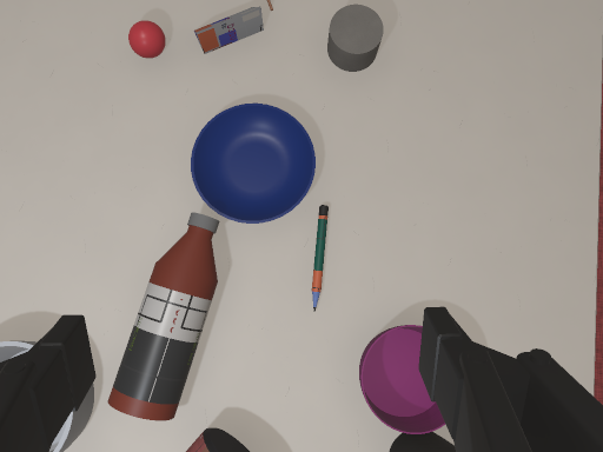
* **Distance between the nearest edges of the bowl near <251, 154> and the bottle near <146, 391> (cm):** 0.7 centimeters
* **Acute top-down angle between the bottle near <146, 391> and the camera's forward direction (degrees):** 13 deg
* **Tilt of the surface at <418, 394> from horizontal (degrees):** 0 deg
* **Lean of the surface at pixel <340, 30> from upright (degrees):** 90 deg
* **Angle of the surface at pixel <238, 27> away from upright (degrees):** 0 deg
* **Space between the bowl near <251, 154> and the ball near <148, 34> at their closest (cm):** 10.1 centimeters
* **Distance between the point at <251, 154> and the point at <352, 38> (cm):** 16.7 centimeters
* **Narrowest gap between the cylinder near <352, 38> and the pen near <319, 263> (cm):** 16.2 centimeters
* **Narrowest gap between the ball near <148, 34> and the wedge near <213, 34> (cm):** 3.4 centimeters
